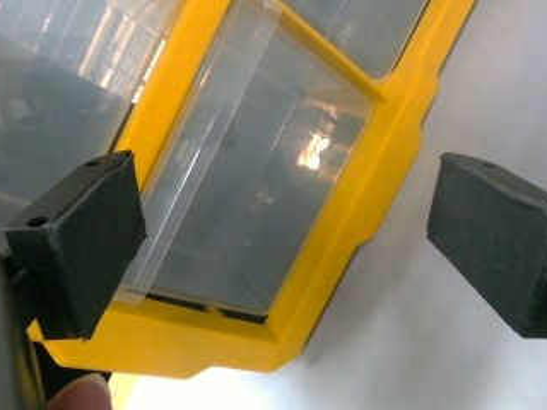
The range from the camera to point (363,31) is 160mm.
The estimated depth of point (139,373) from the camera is 135mm.
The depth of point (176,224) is 129mm.
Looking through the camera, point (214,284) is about 154mm away.
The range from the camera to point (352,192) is 165mm.
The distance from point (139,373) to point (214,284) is 43mm.
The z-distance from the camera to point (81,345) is 116mm.
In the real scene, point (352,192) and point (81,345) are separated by 120mm, point to point.
